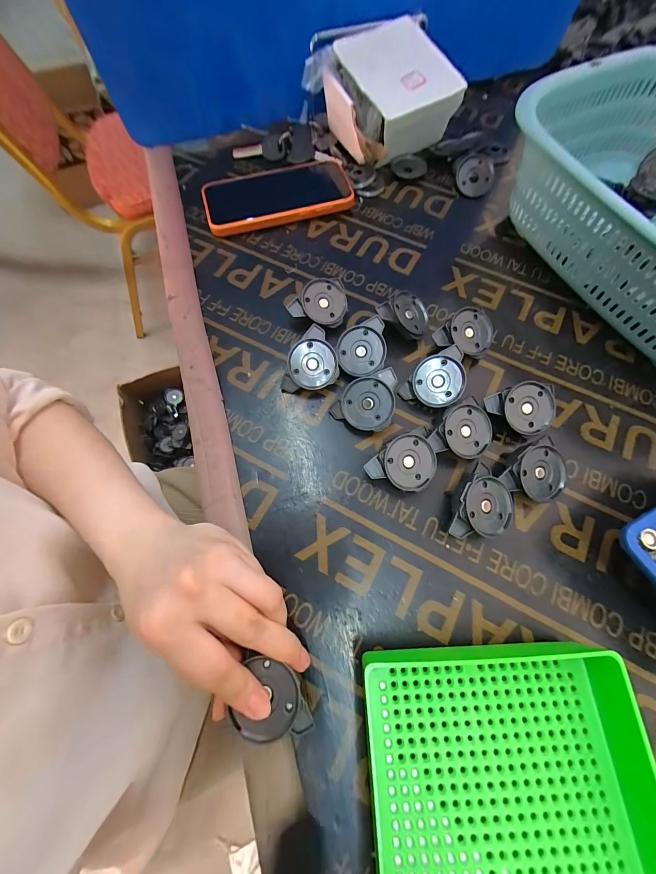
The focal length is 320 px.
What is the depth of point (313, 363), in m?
0.269
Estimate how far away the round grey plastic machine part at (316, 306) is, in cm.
30.0
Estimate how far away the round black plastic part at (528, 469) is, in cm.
24.7
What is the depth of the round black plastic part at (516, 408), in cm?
26.4
